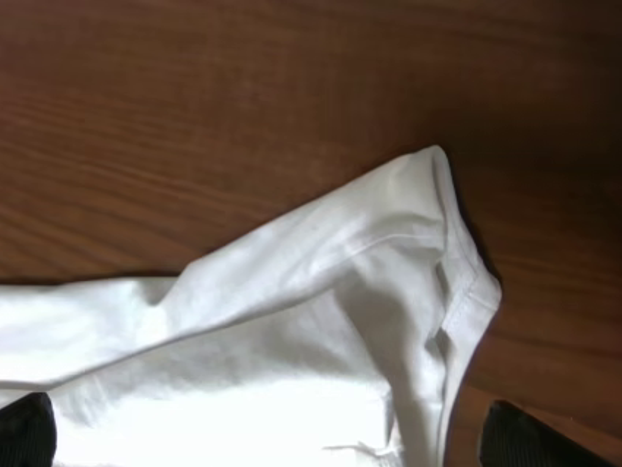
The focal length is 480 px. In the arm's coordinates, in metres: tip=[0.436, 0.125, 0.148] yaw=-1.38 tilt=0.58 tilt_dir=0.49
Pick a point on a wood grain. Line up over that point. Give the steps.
Wood grain: at (53, 141)
Going straight down, the gripper lands at: (323, 369)
Gap right in the picture ≈ -0.165 m
Gap up in the picture ≈ 0.131 m
Picture right, in the arm's axes = (cos(yaw), sin(yaw)) = (cos(-1.38), sin(-1.38)) = (0.190, -0.982)
Picture up, in the arm's axes = (-sin(yaw), cos(yaw)) = (0.982, 0.190)
Move = gap right * picture right + gap up * picture up = -0.165 * (0.190, -0.982) + 0.131 * (0.982, 0.190) = (0.097, 0.187) m
Target = tip + move = (0.436, 0.125) + (0.097, 0.187) = (0.533, 0.312) m
Distance to move = sqrt(0.097^2 + 0.187^2) = 0.211 m
Lined up before the move (within 0.02 m)? 0.211 >= 0.02, so no
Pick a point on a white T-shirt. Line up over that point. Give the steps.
White T-shirt: at (245, 378)
Going straight down, the gripper lands at: (323, 369)
Gap right in the picture ≈ -0.042 m
Gap up in the picture ≈ -0.007 m
Picture right, in the arm's axes = (cos(yaw), sin(yaw)) = (cos(-1.38), sin(-1.38)) = (0.190, -0.982)
Picture up, in the arm's axes = (-sin(yaw), cos(yaw)) = (0.982, 0.190)
Move = gap right * picture right + gap up * picture up = -0.042 * (0.190, -0.982) + (-0.007) * (0.982, 0.190) = (-0.015, 0.040) m
Target = tip + move = (0.436, 0.125) + (-0.015, 0.040) = (0.421, 0.165) m
Distance to move = sqrt((-0.015)^2 + 0.040^2) = 0.043 m
Lined up before the move (within 0.02 m)? 0.043 >= 0.02, so no
